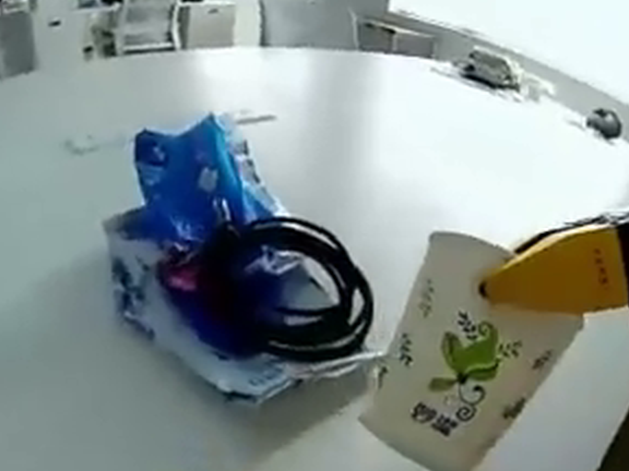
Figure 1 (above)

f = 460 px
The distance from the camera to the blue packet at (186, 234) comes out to 291 millimetres.
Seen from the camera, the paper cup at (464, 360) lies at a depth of 149 millimetres.
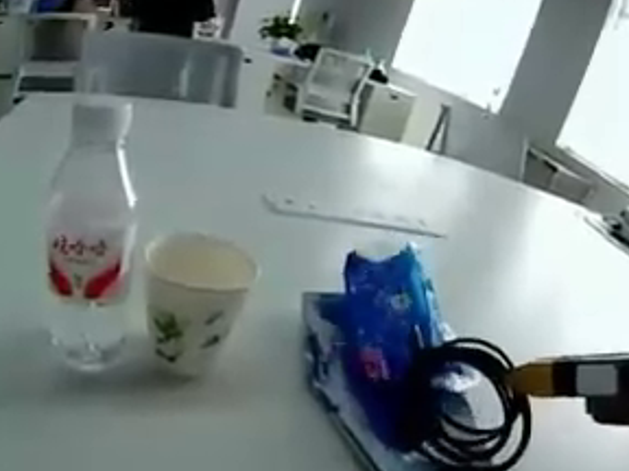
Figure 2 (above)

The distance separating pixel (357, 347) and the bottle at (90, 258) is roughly 210 millimetres.
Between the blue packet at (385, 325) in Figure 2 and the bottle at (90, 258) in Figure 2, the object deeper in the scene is the blue packet.
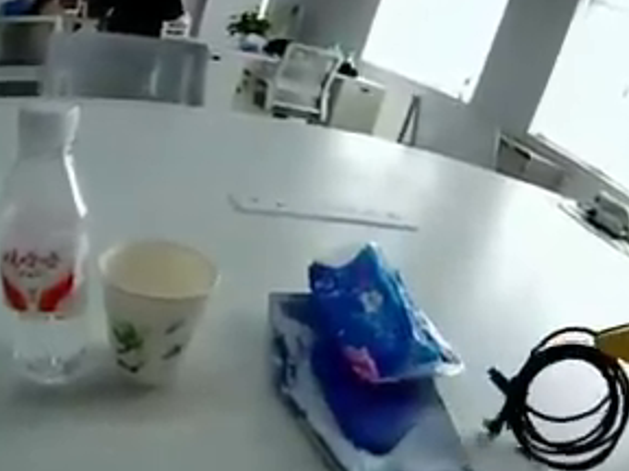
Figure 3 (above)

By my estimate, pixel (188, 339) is 278 millimetres from the camera.
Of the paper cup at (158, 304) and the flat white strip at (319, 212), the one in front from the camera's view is the paper cup.
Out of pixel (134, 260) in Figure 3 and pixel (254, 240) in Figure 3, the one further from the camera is pixel (254, 240) in Figure 3.
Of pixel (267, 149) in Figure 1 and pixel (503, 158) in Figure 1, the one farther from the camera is pixel (503, 158) in Figure 1.
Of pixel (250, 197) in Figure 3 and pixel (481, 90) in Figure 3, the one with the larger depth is pixel (481, 90) in Figure 3.
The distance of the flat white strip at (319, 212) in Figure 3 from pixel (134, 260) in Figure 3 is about 384 millimetres.
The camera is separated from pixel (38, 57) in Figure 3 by 2129 millimetres.
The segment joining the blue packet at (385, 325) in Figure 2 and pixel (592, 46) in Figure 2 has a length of 3158 millimetres.
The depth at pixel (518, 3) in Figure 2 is 3181 millimetres.
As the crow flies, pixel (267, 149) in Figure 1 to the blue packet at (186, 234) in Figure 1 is 275 millimetres.
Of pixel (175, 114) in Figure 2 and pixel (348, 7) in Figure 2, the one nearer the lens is pixel (175, 114) in Figure 2.
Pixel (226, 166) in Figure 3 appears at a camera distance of 721 millimetres.
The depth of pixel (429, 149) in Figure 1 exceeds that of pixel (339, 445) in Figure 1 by 444 millimetres.
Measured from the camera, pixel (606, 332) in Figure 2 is 609 millimetres away.
